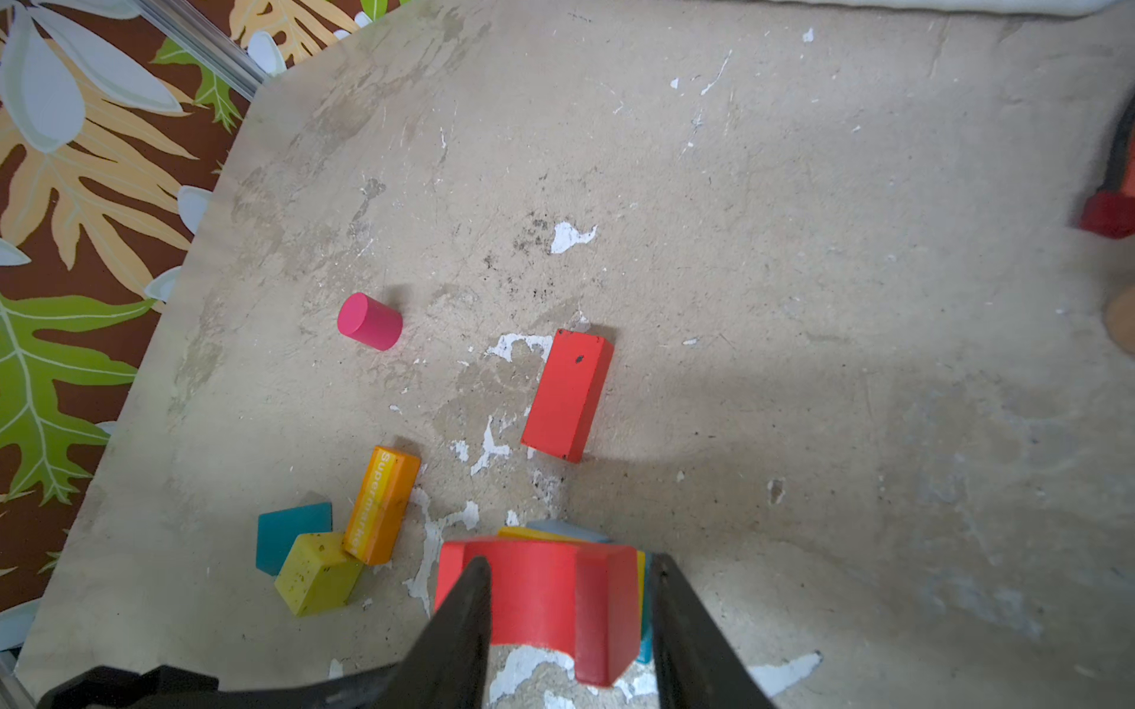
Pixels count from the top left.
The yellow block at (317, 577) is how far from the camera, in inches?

8.5 in.

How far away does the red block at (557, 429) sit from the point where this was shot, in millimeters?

195 mm.

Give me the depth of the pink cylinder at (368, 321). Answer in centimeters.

26.6 cm.

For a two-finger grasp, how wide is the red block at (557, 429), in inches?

1.3 in.

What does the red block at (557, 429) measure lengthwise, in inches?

2.3 in.

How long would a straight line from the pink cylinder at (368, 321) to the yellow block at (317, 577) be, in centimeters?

14.3 cm.

